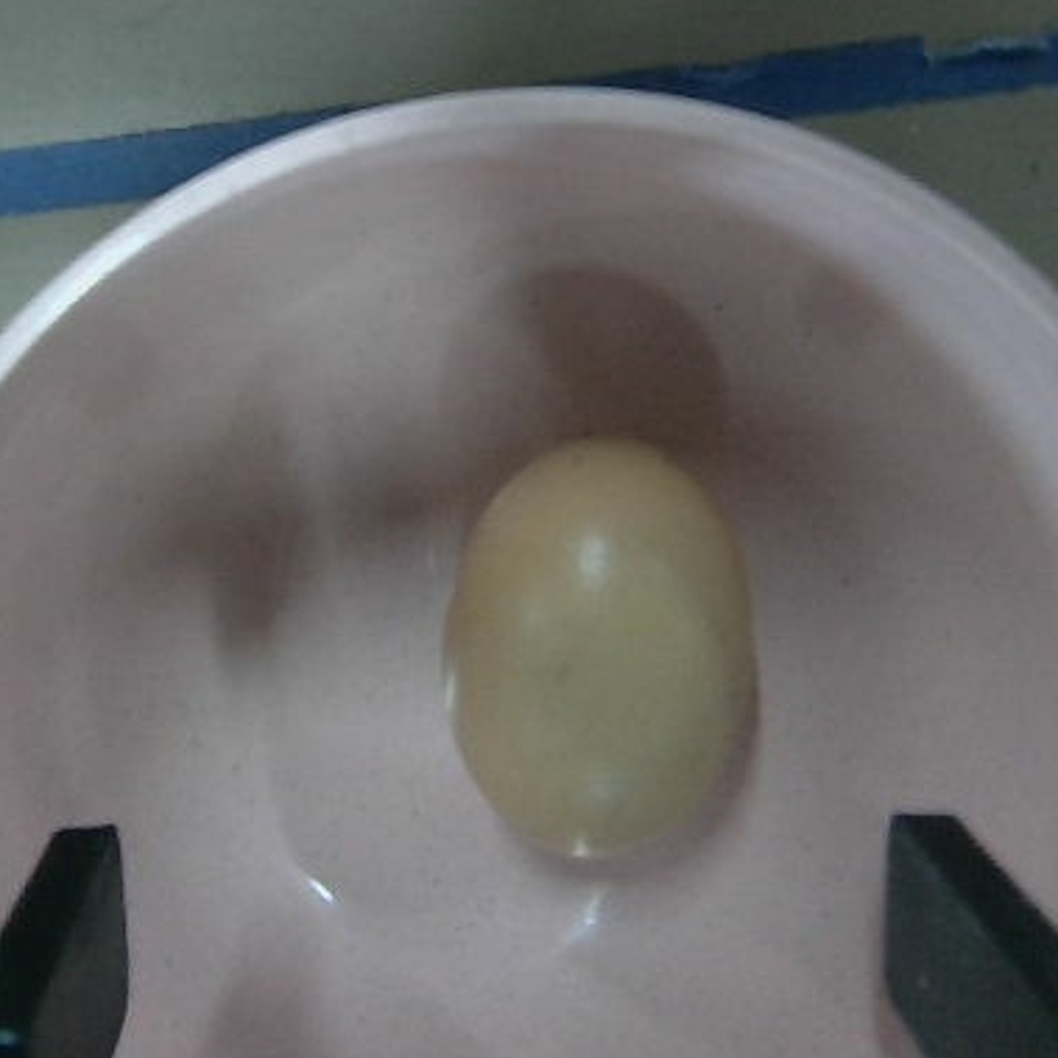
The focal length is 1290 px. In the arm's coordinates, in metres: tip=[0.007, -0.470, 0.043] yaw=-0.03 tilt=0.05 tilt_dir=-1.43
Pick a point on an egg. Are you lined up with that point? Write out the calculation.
Egg: at (604, 651)
Spot straight below the gripper: (486, 803)
Error right in the picture ≈ 0.015 m
Error up in the picture ≈ 0.022 m
Picture right, in the arm's axes = (cos(yaw), sin(yaw)) = (cos(-0.03), sin(-0.03)) = (1.000, -0.030)
Picture up, in the arm's axes = (-sin(yaw), cos(yaw)) = (0.030, 1.000)
Move = error right × picture right + error up × picture up = 0.015 × (1.000, -0.030) + 0.022 × (0.030, 1.000) = (0.016, 0.022) m
Goal = tip + move = (0.007, -0.470) + (0.016, 0.022) = (0.023, -0.448) m
Distance to move = √(0.016² + 0.022²) = 0.027 m
Lined up (within 0.02 m)? 0.027 ≥ 0.02, so no
